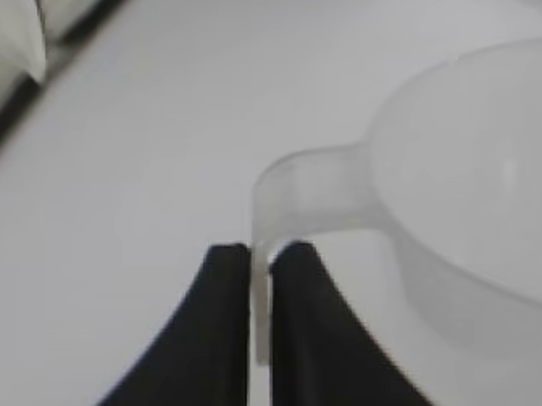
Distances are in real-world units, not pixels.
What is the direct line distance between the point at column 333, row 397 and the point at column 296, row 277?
0.027 metres

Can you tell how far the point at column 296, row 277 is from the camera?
0.108 metres

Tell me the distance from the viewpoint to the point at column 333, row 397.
0.083 metres

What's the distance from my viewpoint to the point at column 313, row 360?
0.091 metres

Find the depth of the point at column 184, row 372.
0.087 metres

